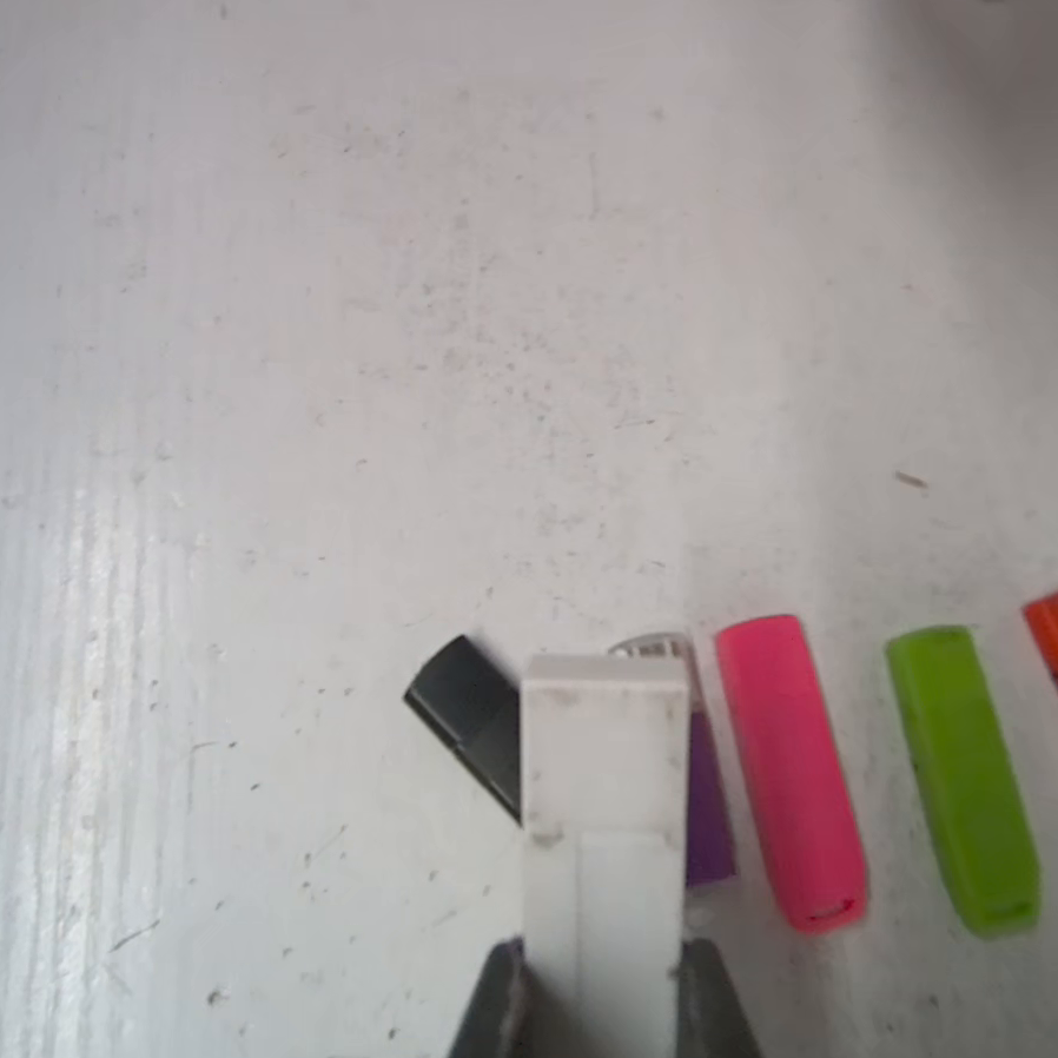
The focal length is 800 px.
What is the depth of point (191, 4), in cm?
19.9
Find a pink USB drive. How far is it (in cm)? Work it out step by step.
Position in the image: (792, 771)
Edge pixels: (746, 786), (839, 763)
Span in the image = sqrt((839 - 746)^2 + (786 - 763)^2) = 96 px
True span ≈ 2.0 cm
Depth = focal length * true span / span in the image = 800 * 2.0 / 96 = 16.7 cm
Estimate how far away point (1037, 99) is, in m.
0.24
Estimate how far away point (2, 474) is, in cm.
16.1
